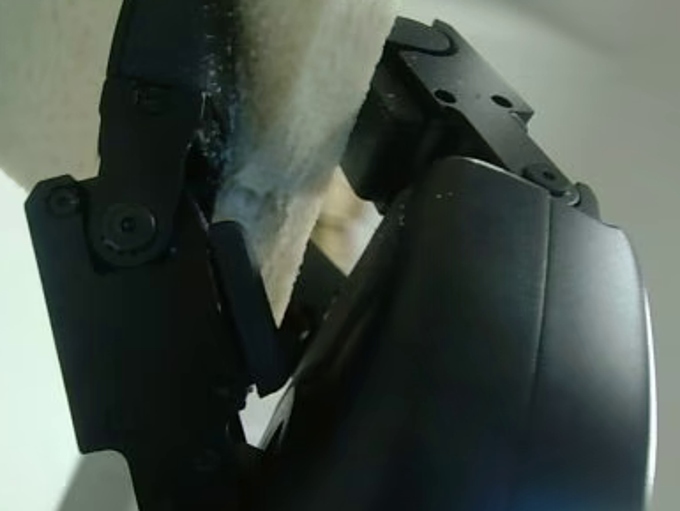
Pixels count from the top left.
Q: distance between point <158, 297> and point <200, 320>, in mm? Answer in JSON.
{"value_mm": 7}
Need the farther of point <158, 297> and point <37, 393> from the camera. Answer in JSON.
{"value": "point <37, 393>"}
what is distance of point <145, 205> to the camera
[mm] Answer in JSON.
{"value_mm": 73}
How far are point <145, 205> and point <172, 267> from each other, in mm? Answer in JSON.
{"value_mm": 10}
